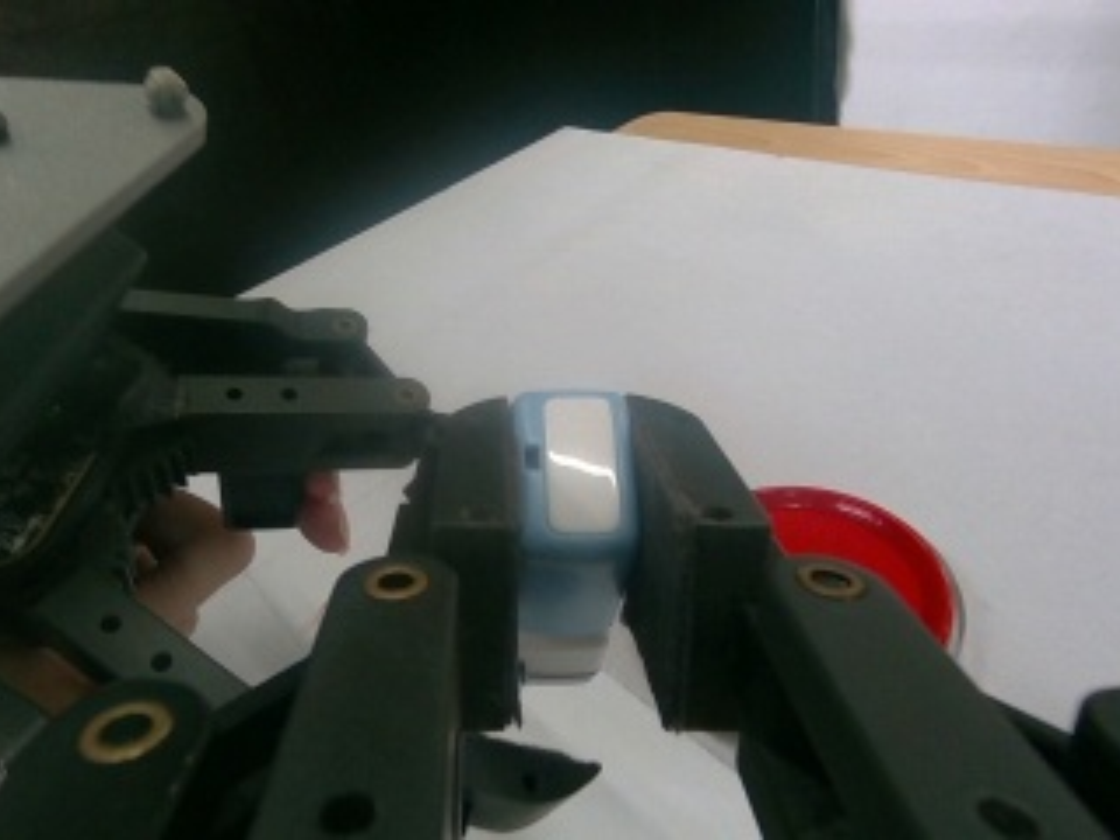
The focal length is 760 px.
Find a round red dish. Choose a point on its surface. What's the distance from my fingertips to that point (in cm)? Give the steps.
Where the fingertips would meet: at (559, 463), depth: about 11.2 cm
Round red dish: at (831, 523), depth: about 22.1 cm
Ahead = object depth - fingertip depth = 22.1 - 11.2 = 10.9 cm
Right of the fingertips: about 8.8 cm
Down from the fingertips: about 2.4 cm
Total distance = sqrt(ahead^2 + right^2 + down^2) = sqrt(10.9^2 + 8.8^2 + 2.4^2) = 14.2 cm
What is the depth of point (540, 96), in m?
1.20
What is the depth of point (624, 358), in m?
0.34
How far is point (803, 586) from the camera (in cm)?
7.0
